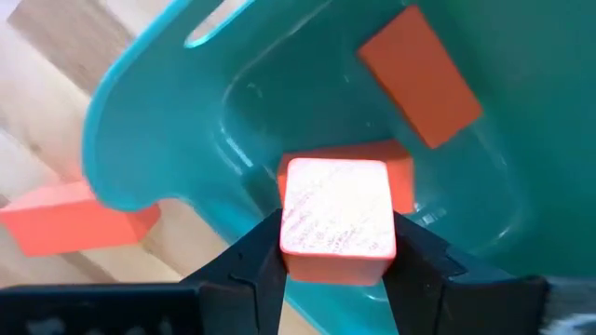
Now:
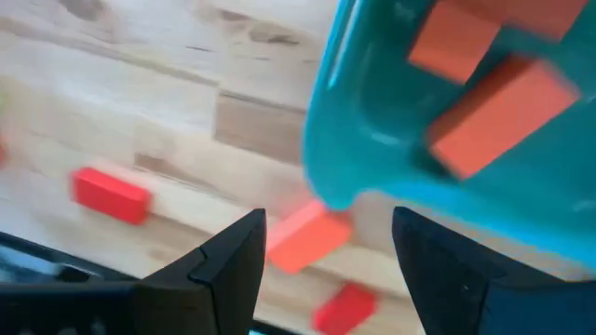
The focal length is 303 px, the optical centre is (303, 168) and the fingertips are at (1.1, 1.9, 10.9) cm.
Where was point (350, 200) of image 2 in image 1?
[143, 204]
